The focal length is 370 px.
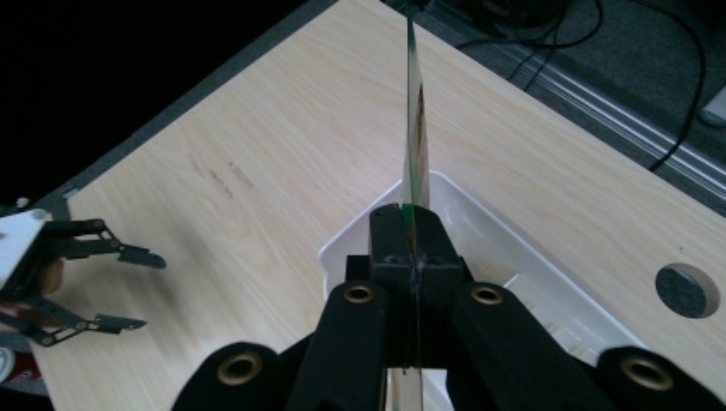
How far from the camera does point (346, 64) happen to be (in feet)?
1.652

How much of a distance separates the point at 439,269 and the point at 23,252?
341 millimetres

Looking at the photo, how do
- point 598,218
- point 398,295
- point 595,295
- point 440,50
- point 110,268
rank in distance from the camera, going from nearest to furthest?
point 398,295 → point 595,295 → point 598,218 → point 110,268 → point 440,50

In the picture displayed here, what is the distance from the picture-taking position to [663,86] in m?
1.217

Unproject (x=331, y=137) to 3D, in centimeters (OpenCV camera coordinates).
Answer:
(-3.8, -8.3, 45.7)

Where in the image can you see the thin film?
(416,136)

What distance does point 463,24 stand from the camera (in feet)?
4.720

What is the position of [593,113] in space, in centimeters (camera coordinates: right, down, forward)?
(75.9, -30.1, 121.6)

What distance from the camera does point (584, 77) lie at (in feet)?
4.193

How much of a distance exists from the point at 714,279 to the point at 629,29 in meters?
1.376

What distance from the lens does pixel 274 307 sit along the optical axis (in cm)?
38.0

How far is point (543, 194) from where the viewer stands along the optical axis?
390 millimetres

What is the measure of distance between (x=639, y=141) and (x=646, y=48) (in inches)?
15.46

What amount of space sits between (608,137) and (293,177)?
1.147m

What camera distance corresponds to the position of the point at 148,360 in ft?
1.235

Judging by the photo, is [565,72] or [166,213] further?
[565,72]

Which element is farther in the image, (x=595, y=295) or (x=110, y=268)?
(x=110, y=268)

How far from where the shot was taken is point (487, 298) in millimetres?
71

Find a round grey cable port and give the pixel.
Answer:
(685,288)
